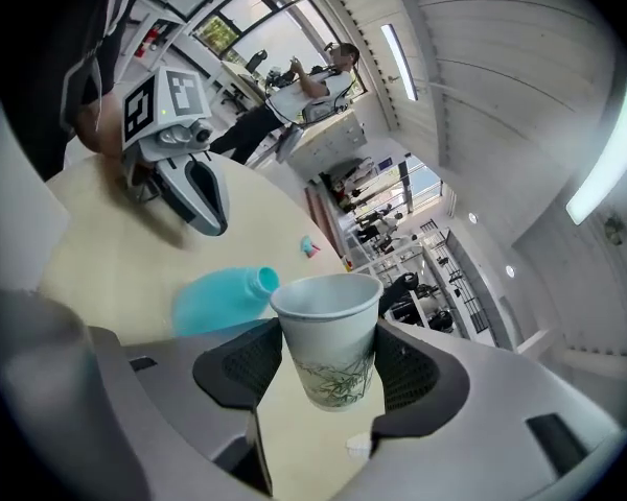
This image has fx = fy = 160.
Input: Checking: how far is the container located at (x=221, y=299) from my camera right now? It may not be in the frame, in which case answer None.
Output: approx. 129 mm
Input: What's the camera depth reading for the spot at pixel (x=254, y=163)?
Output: approx. 1698 mm
